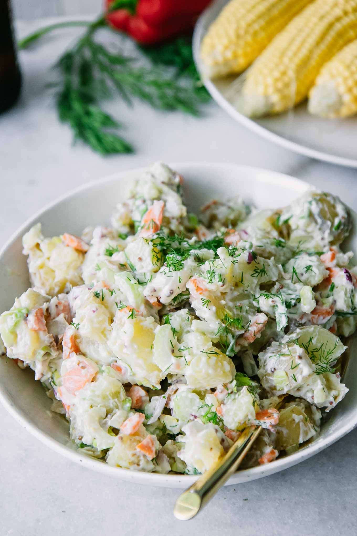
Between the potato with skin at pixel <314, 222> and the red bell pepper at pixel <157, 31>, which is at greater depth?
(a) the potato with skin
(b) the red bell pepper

b

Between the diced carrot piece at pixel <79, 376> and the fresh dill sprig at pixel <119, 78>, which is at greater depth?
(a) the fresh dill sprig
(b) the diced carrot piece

a

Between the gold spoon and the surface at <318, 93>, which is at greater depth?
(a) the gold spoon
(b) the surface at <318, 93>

b

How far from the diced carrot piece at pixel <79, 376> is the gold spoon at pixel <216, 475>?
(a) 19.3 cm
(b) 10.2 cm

b

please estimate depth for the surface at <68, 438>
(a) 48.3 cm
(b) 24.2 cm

a

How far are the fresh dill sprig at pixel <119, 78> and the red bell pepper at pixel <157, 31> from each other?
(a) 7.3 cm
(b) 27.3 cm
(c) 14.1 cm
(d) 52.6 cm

a

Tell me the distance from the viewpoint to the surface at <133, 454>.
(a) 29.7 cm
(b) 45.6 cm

b

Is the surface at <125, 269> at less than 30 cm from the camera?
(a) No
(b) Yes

a

